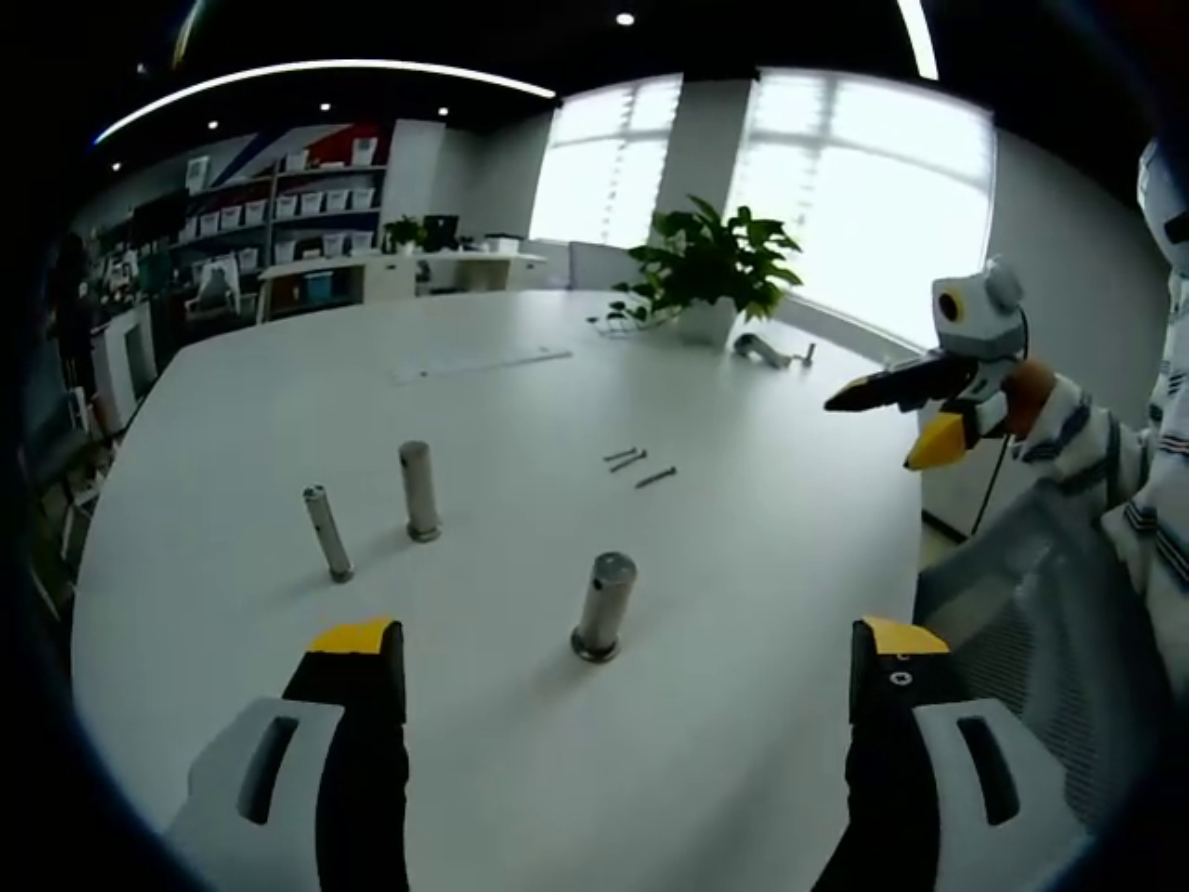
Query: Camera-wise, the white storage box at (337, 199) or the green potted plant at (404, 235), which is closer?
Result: green potted plant
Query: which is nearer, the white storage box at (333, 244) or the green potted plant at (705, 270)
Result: green potted plant
